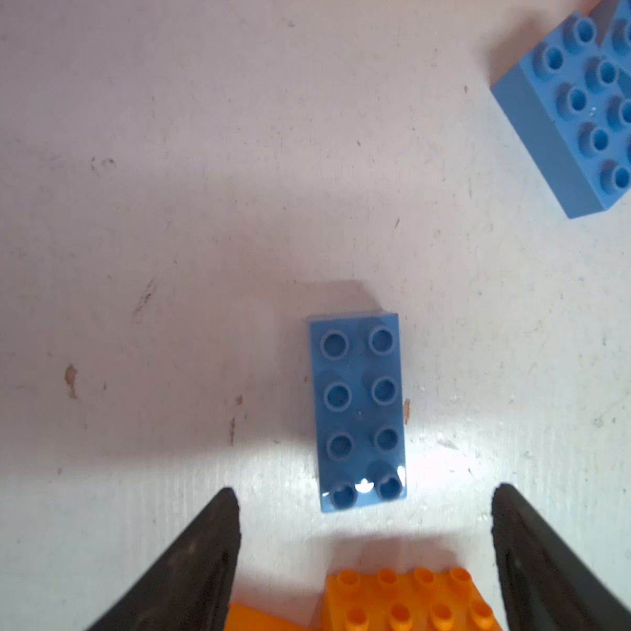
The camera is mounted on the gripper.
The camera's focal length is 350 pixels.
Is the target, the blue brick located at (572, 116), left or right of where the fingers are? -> Right.
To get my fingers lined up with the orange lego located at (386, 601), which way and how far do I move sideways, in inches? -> 0.4 inches to the right.
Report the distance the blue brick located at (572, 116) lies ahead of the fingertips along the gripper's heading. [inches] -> ~3.3 inches.
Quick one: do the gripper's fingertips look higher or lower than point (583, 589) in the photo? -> Higher.
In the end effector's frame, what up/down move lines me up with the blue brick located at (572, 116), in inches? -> 3.5 inches up.
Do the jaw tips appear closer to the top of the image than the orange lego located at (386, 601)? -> Yes.
